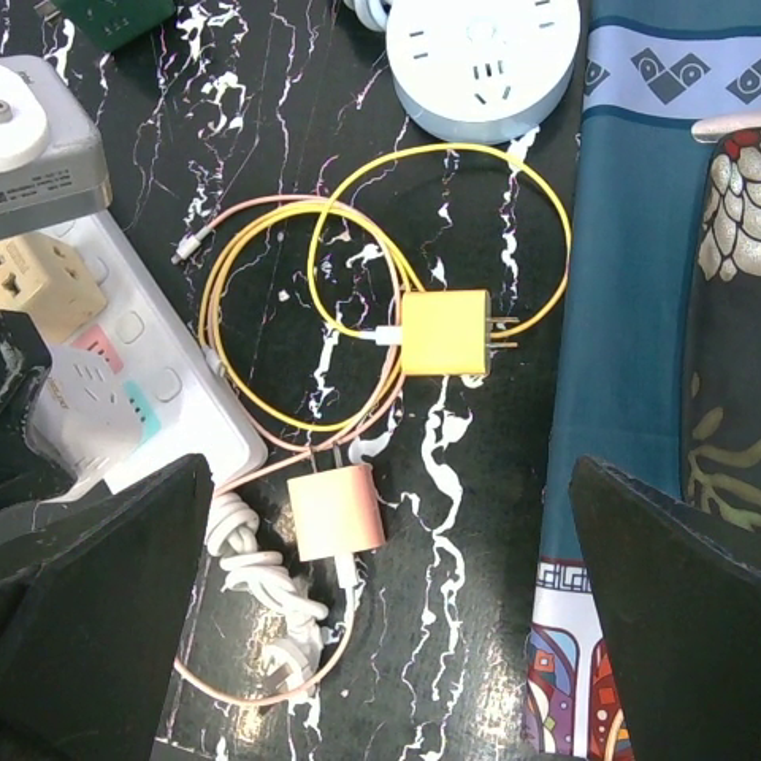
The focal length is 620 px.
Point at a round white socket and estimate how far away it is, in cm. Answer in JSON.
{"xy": [482, 67], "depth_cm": 31.8}
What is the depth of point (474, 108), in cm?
31.8
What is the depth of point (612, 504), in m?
0.119
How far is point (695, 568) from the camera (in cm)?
8.6
